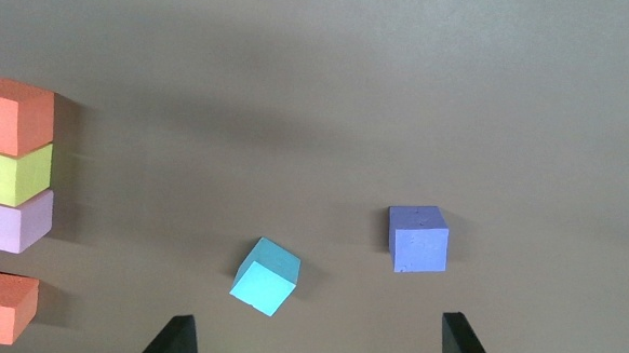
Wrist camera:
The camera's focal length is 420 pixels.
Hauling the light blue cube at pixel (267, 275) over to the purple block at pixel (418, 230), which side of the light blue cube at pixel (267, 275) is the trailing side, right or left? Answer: left
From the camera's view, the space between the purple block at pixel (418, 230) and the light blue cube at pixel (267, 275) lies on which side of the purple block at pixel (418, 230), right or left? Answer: left
